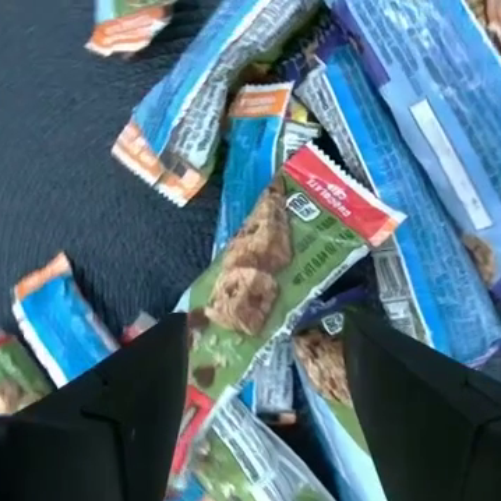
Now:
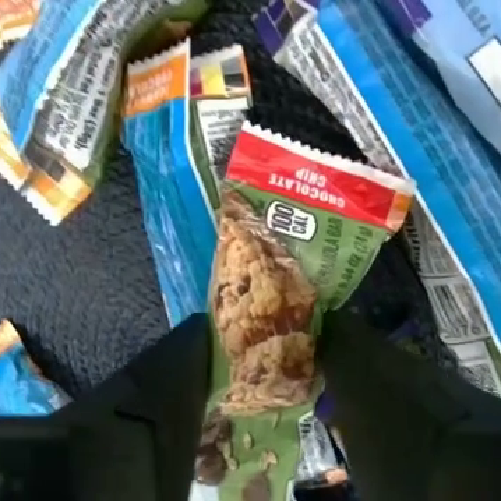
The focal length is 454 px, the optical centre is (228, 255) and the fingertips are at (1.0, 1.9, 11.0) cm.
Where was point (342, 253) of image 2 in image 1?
[323, 240]
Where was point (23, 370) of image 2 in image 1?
[69, 290]
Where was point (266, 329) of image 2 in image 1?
[251, 262]
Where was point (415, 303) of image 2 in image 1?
[366, 276]
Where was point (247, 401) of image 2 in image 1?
[223, 313]
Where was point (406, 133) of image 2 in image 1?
[371, 148]
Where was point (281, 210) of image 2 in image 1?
[301, 198]
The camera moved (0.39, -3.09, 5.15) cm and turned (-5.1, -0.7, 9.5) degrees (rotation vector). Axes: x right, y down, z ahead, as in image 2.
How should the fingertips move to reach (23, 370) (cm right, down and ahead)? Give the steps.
In image 1: (69, 290)
Lens distortion: small
Without the rotation = (69, 290) rotated by (5.1, 0.7, -9.5) degrees = (81, 275)
Parallax in y = 275 - 370 = -95 px
Pixels from centre = 275 - 255 = 20 px
Depth = (focal length × move down - pixels from centre × move ahead) / parallax = (454 × (-3.09) - 20 × 5.15) / (-95) = (-1402.86 - 103) / (-95) = -1505.86 / (-95) = 15.9 cm
Right of the camera = (x - centre x) × depth / focal length = (23 - 228) × 15.9 / 454 = -7.2 cm
Down from the camera = (y - centre y) × depth / focal length = (370 - 255) × 15.9 / 454 = 4.0 cm
From the fingertips = (right, down, depth) - fingertips = (-7.2, 4.0, 15.9) - (1.0, 1.9, 11.0) = (-8.2, 2.1, 4.9) cm
If I closed now, would that point be between the fingertips? no
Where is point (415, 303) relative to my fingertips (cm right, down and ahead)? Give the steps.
In image 1: (366, 276)
Lens distortion: small
Without the rotation = (366, 276) rotated by (5.1, 0.7, -9.5) degrees = (371, 212)
Parallax in y = 212 - 303 = -91 px
Pixels from centre = 212 - 255 = -43 px
Depth = (focal length × move down - pixels from centre × move ahead) / parallax = (454 × (-3.09) - (-43) × 5.15) / (-91) = (-1402.86 - (-221.45)) / (-91) = -1181.41 / (-91) = 13.0 cm
Right of the camera = (x - centre x) × depth / focal length = (415 - 228) × 13.0 / 454 = 5.4 cm
Down from the camera = (y - centre y) × depth / focal length = (303 - 255) × 13.0 / 454 = 1.4 cm
From the fingertips = (right, down, depth) - fingertips = (5.4, 1.4, 13.0) - (1.0, 1.9, 11.0) = (4.4, -0.5, 2.0) cm
If I closed now, would that point be between the fingertips? no
